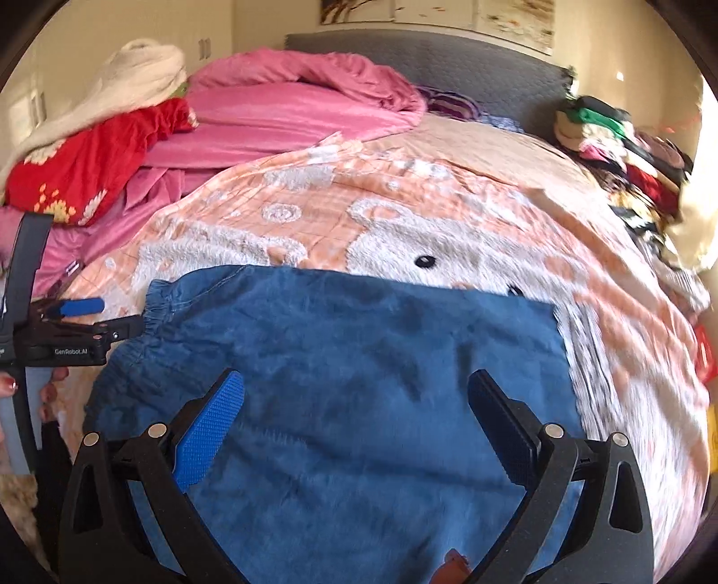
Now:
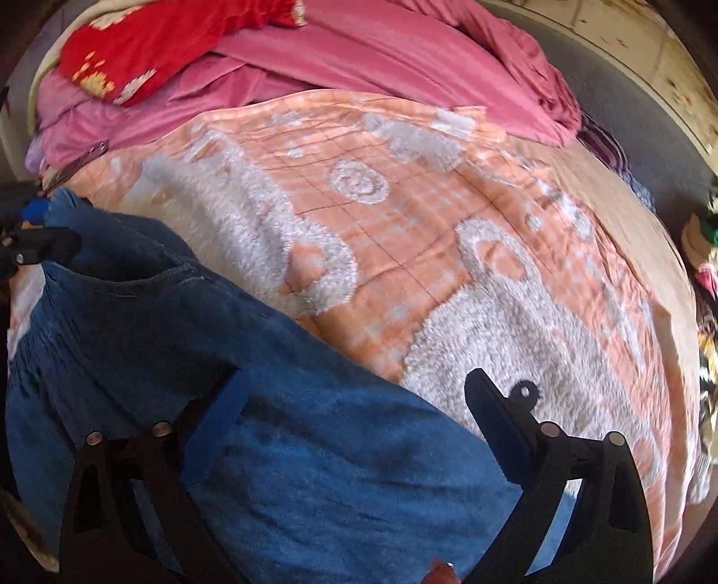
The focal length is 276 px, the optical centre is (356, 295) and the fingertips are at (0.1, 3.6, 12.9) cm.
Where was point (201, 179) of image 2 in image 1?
[191, 242]
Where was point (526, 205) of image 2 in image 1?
[383, 178]
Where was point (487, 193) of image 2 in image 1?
[357, 184]
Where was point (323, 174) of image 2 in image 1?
[259, 217]
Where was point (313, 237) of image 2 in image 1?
[274, 242]
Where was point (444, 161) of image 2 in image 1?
[325, 180]
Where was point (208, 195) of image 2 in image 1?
[204, 247]
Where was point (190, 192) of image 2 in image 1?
[190, 251]
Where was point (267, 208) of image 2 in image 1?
[242, 239]
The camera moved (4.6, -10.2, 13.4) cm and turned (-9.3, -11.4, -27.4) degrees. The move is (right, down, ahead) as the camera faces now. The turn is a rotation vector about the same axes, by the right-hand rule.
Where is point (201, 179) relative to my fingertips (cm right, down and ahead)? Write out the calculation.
Match in image 1: (191, 242)
Lens distortion: noticeable, but triangulation still works here
Without the rotation = (191, 242) rotated by (9.3, 11.4, 27.4) degrees = (300, 144)
Disparity in x = 300 - 201 = 99 px
Pixels from centre = 300 - 356 = -56 px
Depth = (focal length * move right - pixels from centre * move ahead) / disparity = (276 * 4.6 - (-56) * 13.4) / 99 = (1269.6 - (-750.4)) / 99 = 2020 / 99 = 20.4 cm
Right of the camera ~ -13.9 cm
Down from the camera ~ -10.5 cm
From the fingertips = (right, down, depth) - fingertips = (-13.9, -10.5, 20.4) - (0.1, 3.6, 12.9) = (-14.0, -14.1, 7.5) cm
Between the fingers? no
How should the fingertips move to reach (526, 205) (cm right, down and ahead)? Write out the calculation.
Match in image 1: (383, 178)
Lens distortion: too large to triangulate
Depth ~ 24.4 cm
Right of the camera ~ 18.3 cm
Down from the camera ~ -9.7 cm
From the fingertips = (right, down, depth) - fingertips = (18.3, -9.7, 24.4) - (0.1, 3.6, 12.9) = (18.2, -13.3, 11.5) cm
Between the fingers? no
